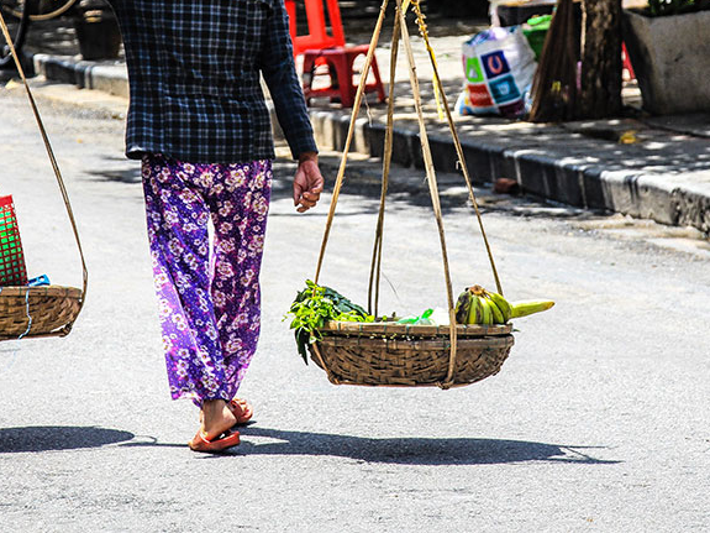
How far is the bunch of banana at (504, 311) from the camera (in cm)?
860.2
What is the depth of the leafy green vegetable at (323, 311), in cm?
863.3
